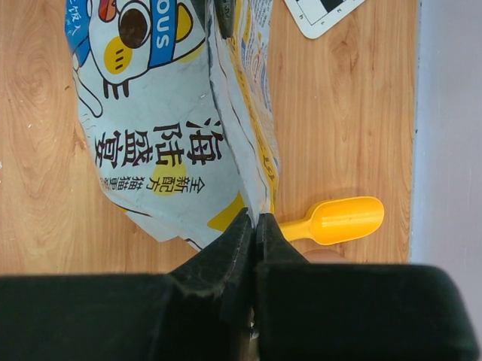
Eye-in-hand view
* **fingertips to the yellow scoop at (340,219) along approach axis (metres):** 0.16
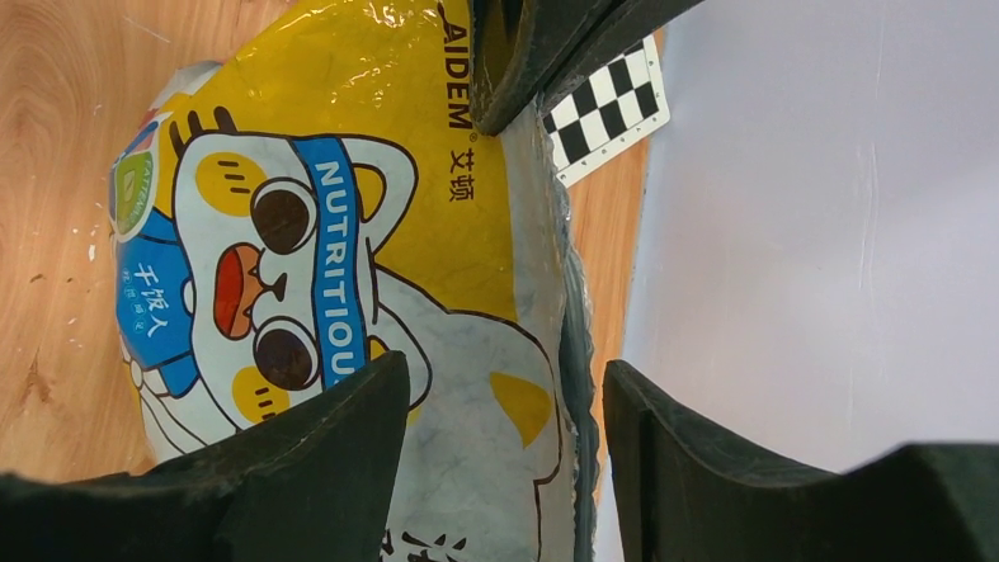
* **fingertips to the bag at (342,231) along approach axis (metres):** 0.04
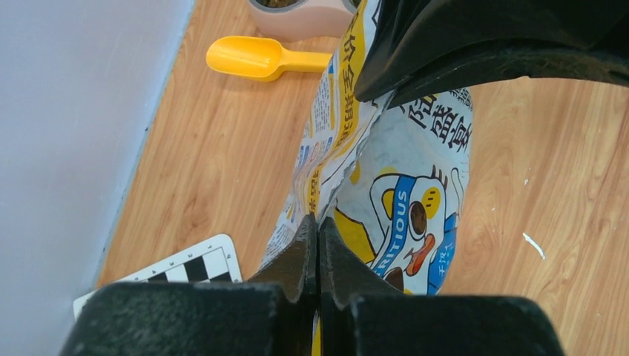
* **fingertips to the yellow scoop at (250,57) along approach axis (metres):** 0.34
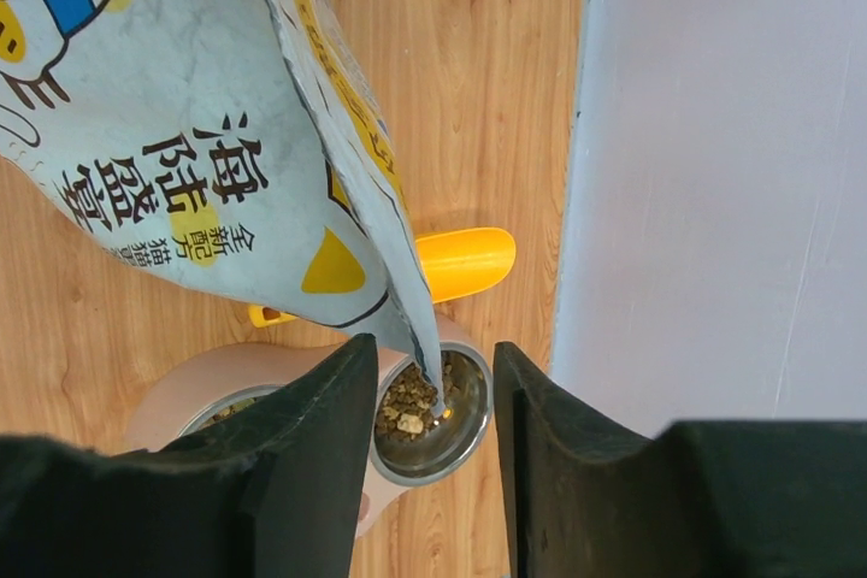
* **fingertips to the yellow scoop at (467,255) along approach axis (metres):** 0.22
